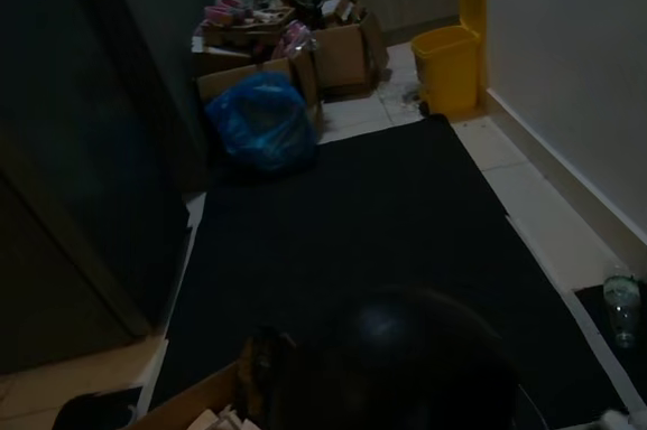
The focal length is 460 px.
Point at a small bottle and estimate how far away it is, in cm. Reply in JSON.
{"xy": [621, 290], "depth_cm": 88.3}
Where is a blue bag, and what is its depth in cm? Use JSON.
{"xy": [285, 145], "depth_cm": 151.2}
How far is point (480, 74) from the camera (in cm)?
157.5
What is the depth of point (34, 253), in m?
0.887
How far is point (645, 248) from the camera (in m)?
0.899
